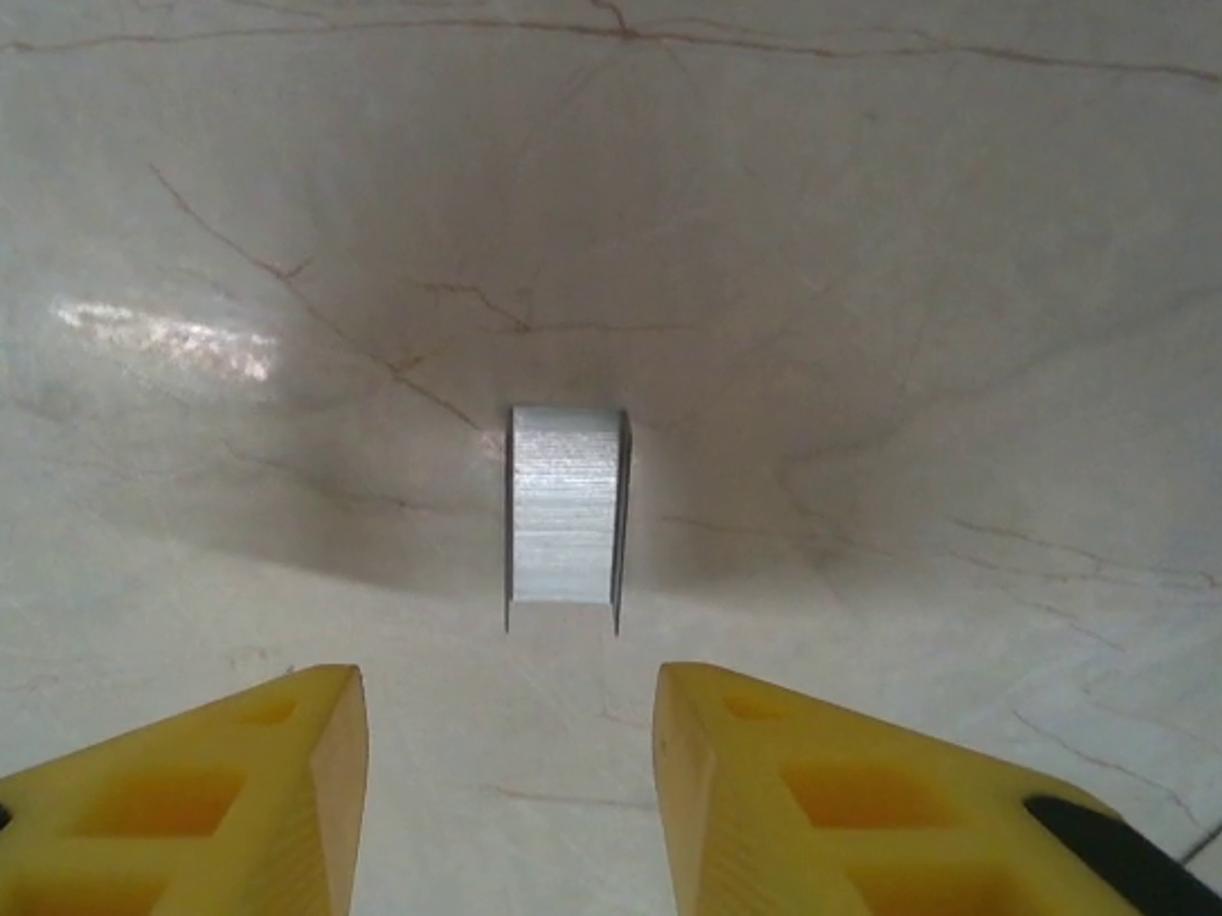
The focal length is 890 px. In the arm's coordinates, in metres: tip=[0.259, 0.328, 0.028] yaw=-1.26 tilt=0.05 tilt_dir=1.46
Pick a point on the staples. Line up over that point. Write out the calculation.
Staples: at (568, 523)
Going straight down, the gripper lands at: (510, 615)
Error right in the picture ≈ 0.007 m
Error up in the picture ≈ 0.015 m
Picture right, in the arm's axes = (cos(yaw), sin(yaw)) = (cos(-1.26), sin(-1.26)) = (0.306, -0.952)
Picture up, in the arm's axes = (-sin(yaw), cos(yaw)) = (0.952, 0.306)
Move = error right × picture right + error up × picture up = 0.007 × (0.306, -0.952) + 0.015 × (0.952, 0.306) = (0.016, -0.002) m
Target = tip + move = (0.259, 0.328) + (0.016, -0.002) = (0.275, 0.326) m
Length of the move = √(0.016² + (-0.002)²) = 0.016 m
Already lined up (within 0.02 m)? 0.016 < 0.02, so yes
